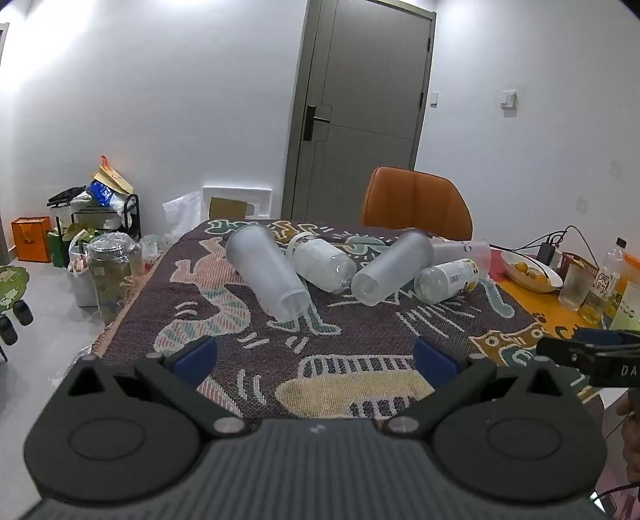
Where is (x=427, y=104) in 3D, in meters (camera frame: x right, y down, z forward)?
(0.751, -1.110, 1.701)

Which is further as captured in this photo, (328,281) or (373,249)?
(373,249)

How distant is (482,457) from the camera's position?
1.76 inches

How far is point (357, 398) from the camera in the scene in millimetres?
284

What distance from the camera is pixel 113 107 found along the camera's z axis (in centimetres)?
137.9

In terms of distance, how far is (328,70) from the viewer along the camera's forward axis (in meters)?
1.55

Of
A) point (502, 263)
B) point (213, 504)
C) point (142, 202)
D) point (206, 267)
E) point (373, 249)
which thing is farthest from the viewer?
point (142, 202)

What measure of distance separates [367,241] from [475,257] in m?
0.24

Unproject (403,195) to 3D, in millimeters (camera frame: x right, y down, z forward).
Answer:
(316, -261, 1023)

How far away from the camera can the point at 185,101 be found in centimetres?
148.7

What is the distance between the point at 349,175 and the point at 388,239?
1302 millimetres

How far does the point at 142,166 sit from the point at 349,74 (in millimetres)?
1443

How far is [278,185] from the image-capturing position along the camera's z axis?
184.1 centimetres

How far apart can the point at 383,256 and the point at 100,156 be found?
6.566ft

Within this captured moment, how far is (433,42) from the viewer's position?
59.01 inches

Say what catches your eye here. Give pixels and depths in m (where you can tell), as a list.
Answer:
- glass [574, 286]
- bottle [608, 276]
- orange chair [416, 204]: 1.051 m
- rack [100, 208]: 1.499 m
- patterned cloth [280, 360]: 0.319 m

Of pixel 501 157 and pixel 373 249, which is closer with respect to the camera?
pixel 373 249

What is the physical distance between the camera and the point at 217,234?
1.992ft
